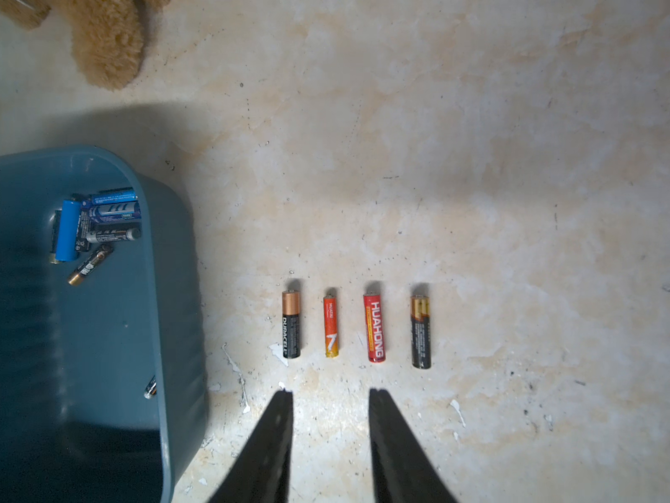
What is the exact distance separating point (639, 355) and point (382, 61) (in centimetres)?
27.6

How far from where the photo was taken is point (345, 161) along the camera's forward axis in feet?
0.74

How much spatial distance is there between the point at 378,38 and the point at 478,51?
7.6cm

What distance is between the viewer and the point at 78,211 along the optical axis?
0.23 meters

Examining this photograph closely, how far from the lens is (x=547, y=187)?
0.22 m

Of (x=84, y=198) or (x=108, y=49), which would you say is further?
(x=84, y=198)

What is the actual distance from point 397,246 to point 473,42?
15.6cm

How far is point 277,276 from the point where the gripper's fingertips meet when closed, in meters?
0.14

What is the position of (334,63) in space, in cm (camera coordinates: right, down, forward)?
(-0.1, -14.1, 22.6)

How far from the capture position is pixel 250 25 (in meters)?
0.23

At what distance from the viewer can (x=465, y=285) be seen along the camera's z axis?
222 mm

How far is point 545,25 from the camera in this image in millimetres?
218

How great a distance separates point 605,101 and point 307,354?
0.28 metres

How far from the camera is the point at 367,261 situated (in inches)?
8.90

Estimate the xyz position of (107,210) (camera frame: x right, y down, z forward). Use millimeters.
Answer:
(-190, -32, 222)

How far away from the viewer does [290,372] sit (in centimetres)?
23.0

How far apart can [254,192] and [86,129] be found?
0.552 ft

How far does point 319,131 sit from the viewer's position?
0.745 ft

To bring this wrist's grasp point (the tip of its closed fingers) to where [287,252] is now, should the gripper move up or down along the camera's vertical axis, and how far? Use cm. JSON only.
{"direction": "up", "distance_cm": 4.9}

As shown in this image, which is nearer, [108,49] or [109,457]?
[108,49]

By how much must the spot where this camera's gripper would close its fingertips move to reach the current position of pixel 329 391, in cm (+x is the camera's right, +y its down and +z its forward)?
(-0.3, 5.5, 13.3)

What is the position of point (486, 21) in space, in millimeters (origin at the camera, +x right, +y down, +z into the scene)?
(114, -163, 220)

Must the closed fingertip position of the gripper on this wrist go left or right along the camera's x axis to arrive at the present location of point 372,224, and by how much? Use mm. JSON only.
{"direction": "right", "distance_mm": 31}

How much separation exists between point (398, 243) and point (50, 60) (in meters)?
0.35
